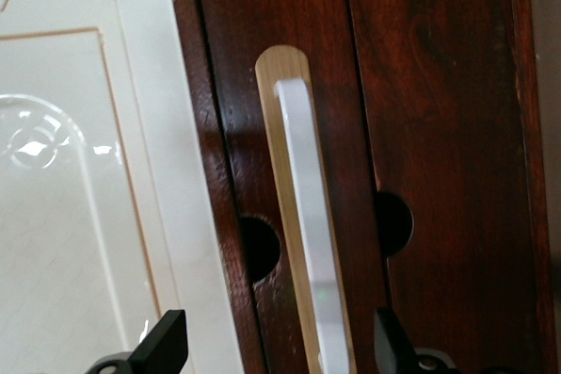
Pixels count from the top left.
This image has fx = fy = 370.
Q: Suppose the image is a map with north at the bottom. Is the white bar handle north of the pale wood strip?
A: Yes.
Q: Ranked by vertical place in the image, with rank 1 nearest the top edge, which of the white bar handle or the pale wood strip has the higher-numbered rank?
A: The white bar handle.
